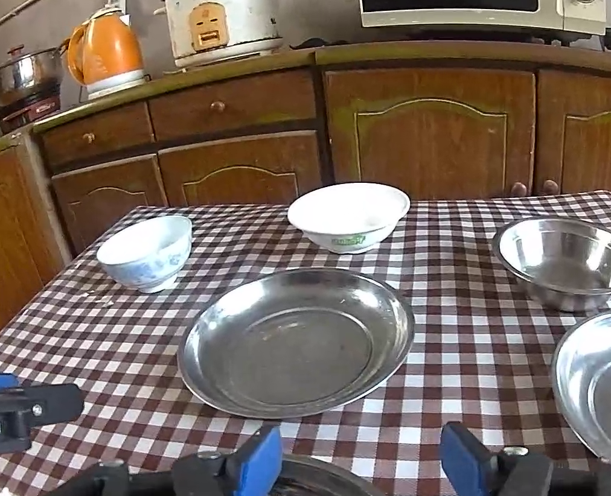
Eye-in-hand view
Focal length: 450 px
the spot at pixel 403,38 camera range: 0.848 m
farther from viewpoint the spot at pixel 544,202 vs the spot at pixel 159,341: The spot at pixel 544,202
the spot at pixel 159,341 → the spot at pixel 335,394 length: 0.213 m
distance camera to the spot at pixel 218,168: 0.928 m
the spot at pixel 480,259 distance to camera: 0.506 m
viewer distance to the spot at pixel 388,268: 0.515 m
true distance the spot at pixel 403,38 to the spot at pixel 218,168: 0.466 m
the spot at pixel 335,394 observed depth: 0.345 m
